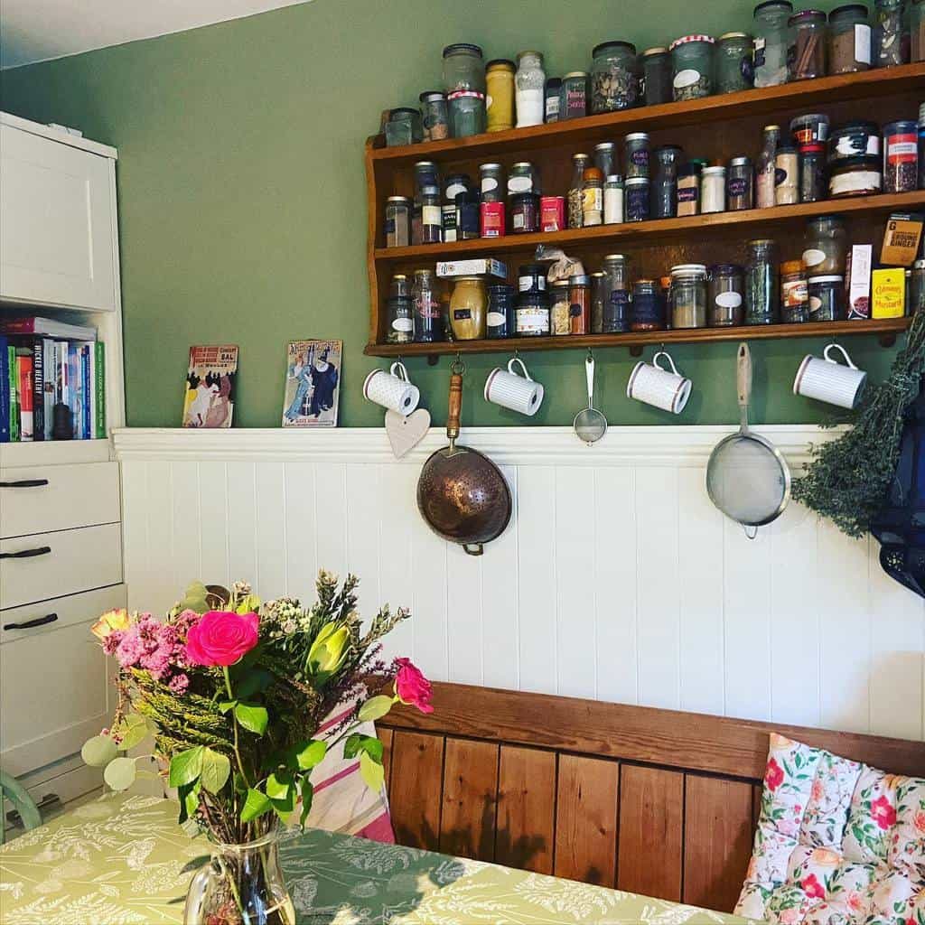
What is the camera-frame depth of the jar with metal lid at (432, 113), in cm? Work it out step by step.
Opposite edges: (432, 90), (436, 141)
Real size parallel to the image plane ≈ 11.4 cm
Apparent size = sqrt((436 - 432)^2 + (141 - 90)^2) = 51 px
Focal length ≈ 940 px
Distance from the camera = focal length * real size / apparent size = 940 * 11.4 / 51 = 210.1 cm
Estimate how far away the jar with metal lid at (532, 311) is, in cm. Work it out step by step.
Opposite edges: (532, 291), (532, 336)
Real size parallel to the image plane ≈ 9.8 cm
Apparent size = 336 - 291 = 45 px
Distance from the camera = focal length * real size / apparent size = 940 * 9.8 / 45 = 204.7 cm
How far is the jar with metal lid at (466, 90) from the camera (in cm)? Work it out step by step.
Opposite edges: (460, 43), (468, 136)
Real size parallel to the image plane ≈ 20.9 cm
Apparent size = sqrt((468 - 460)^2 + (136 - 43)^2) = 93 px
Distance from the camera = focal length * real size / apparent size = 940 * 20.9 / 93 = 211.2 cm
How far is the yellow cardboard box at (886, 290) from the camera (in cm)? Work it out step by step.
Opposite edges: (888, 268), (888, 319)
Real size parallel to the image plane ≈ 9.7 cm
Apparent size = 319 - 268 = 51 px
Distance from the camera = focal length * real size / apparent size = 940 * 9.7 / 51 = 178.8 cm
